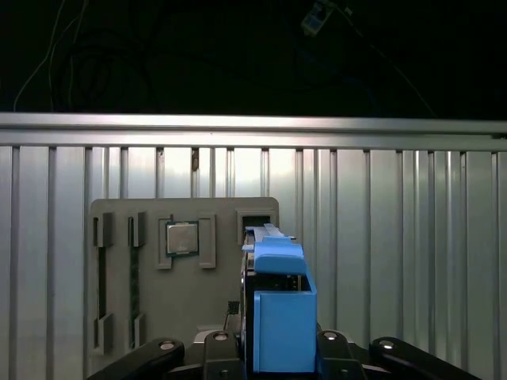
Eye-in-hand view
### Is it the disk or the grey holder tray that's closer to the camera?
the disk

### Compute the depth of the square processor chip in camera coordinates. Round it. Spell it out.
thirteen inches

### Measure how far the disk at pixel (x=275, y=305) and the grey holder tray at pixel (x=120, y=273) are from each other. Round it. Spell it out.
eleven inches

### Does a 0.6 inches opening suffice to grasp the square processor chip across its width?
no

